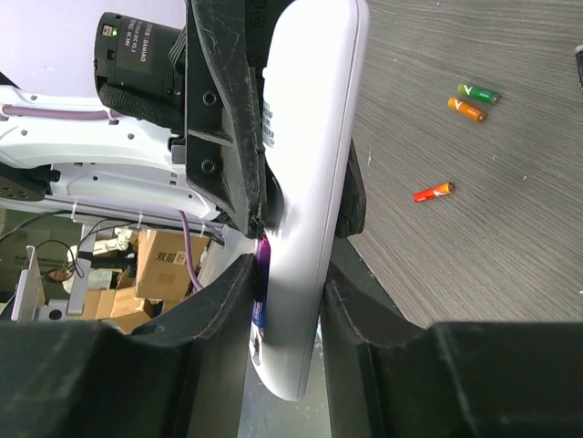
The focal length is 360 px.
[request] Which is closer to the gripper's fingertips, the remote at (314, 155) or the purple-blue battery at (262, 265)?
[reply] the purple-blue battery
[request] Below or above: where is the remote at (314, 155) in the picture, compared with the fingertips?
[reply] above
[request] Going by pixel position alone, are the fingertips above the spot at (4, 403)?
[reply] yes
